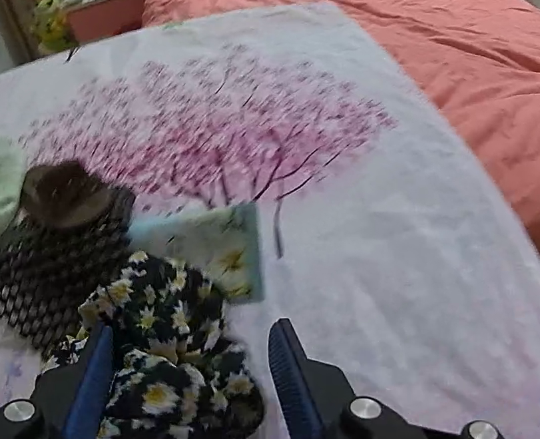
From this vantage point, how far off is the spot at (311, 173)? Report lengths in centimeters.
Roughly 19.8 cm.

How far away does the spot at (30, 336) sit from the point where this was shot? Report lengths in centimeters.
14.0 cm, roughly.

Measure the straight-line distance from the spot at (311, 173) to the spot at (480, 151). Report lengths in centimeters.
Roughly 49.6 cm.

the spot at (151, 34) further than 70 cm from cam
no

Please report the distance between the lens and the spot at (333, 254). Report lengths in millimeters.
164 mm, roughly.

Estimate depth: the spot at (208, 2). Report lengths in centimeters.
Roughly 118.6 cm from the viewpoint.

